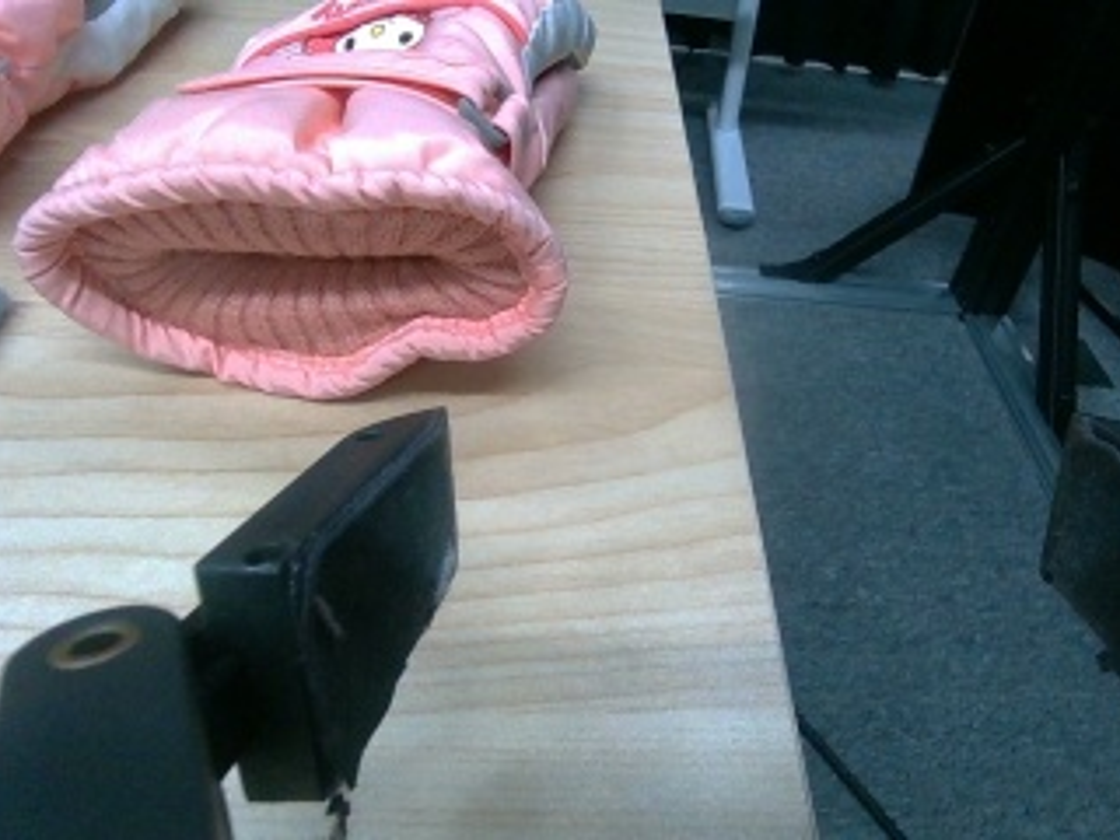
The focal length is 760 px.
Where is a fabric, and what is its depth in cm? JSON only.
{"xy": [295, 236], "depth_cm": 13.9}
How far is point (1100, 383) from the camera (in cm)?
126.3
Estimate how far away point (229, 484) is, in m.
0.15
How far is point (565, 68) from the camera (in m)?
0.26
